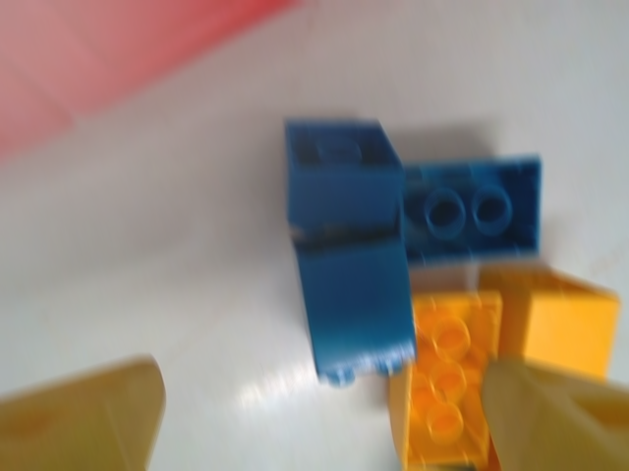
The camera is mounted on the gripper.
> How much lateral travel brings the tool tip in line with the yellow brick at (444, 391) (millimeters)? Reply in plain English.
Best guess: 43 mm right.
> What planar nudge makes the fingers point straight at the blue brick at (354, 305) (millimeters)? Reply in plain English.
10 mm right and 4 mm up, then it's aligned.
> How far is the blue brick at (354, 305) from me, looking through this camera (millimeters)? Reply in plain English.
Approximately 113 mm.
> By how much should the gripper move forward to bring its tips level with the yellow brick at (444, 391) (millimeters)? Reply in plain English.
28 mm forward.
